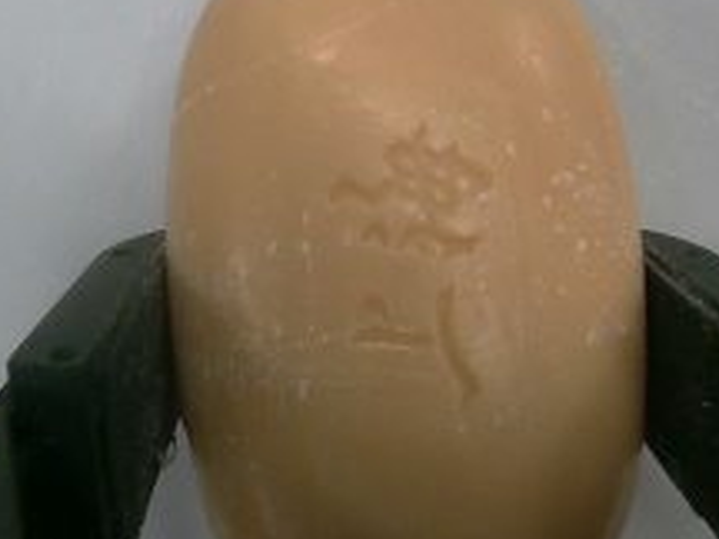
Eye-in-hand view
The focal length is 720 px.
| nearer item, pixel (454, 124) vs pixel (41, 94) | Pixel (454, 124). |
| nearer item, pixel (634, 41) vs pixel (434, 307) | Pixel (434, 307). |
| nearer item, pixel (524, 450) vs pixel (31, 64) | Pixel (524, 450). |
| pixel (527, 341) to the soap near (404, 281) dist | 0.5 inches. |
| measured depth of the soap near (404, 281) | 2.8 inches. |
